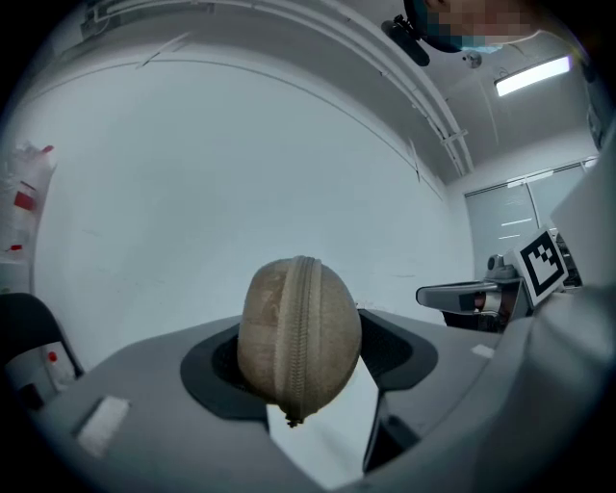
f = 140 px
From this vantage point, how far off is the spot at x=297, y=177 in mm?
~556 mm

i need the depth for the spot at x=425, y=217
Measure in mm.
~1153 mm

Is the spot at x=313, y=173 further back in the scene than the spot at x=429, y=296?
yes

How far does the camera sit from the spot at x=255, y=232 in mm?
~462 mm

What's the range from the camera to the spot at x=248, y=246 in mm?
~447 mm

